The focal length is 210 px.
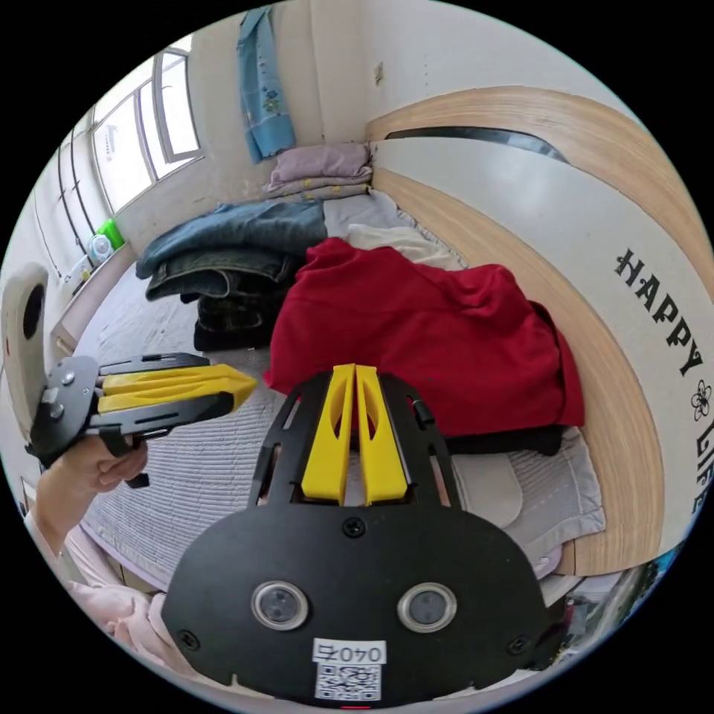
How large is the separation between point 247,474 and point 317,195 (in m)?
1.405

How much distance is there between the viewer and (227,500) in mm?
209

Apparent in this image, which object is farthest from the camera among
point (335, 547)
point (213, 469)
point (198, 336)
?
point (198, 336)

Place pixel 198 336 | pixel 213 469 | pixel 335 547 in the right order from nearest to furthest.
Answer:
pixel 335 547 < pixel 213 469 < pixel 198 336

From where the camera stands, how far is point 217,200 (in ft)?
3.891

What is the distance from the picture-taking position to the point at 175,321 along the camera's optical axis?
1.499 ft

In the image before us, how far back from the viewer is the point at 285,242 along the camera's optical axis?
245 millimetres

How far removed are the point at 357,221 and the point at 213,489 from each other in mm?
933

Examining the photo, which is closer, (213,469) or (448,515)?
(448,515)

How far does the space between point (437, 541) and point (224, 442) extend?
0.318 meters

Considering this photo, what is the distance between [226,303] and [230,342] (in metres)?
0.086

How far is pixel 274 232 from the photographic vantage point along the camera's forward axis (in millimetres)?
236

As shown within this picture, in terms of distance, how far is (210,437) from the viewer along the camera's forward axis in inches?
10.36

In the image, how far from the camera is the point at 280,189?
966mm

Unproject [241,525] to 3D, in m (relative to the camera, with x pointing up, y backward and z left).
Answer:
(-0.044, -0.041, 0.032)

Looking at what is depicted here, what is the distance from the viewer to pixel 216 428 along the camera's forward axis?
272mm

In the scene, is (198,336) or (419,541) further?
(198,336)

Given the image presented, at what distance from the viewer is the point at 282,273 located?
26.6 cm

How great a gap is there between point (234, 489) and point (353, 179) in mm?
1490

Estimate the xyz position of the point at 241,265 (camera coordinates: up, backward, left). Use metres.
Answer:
(0.135, -0.241, 0.161)

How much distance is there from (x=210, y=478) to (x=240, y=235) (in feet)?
1.132

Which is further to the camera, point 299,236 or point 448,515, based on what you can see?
point 299,236

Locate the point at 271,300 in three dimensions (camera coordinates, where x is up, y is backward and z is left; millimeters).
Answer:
(106, -320, 146)
